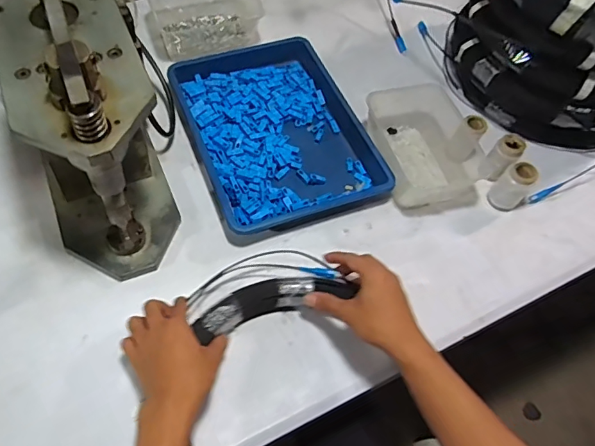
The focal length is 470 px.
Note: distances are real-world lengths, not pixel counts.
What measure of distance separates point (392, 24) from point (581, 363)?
3.486ft

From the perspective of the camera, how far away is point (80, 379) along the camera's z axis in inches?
19.74

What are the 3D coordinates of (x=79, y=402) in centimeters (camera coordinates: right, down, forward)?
(-24.7, 20.2, 49.2)

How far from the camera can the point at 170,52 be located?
75.5cm

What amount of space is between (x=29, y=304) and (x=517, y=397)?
4.079ft

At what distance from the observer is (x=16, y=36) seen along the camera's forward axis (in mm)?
449

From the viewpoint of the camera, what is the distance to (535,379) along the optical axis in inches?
52.63

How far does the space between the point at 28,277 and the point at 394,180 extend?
489 millimetres

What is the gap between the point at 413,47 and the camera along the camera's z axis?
85.2cm

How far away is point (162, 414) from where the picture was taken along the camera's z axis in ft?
1.32

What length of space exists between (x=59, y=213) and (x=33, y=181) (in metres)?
0.07

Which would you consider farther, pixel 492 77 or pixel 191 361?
pixel 492 77

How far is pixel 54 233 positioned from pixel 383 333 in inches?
16.42

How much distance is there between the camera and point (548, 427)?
4.253ft

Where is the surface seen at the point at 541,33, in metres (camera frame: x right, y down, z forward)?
(0.306, -0.242, 0.663)

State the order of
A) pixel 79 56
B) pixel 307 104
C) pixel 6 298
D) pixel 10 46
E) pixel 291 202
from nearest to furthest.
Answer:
pixel 79 56 < pixel 10 46 < pixel 6 298 < pixel 291 202 < pixel 307 104

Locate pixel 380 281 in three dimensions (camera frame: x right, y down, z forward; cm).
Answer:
(8.2, 6.2, 50.5)

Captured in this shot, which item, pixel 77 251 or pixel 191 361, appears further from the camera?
pixel 77 251

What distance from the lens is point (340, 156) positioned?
0.71m

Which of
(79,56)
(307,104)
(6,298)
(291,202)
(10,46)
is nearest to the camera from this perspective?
(79,56)

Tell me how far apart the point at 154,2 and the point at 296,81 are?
289 millimetres

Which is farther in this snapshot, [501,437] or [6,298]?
[6,298]

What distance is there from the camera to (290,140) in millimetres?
706
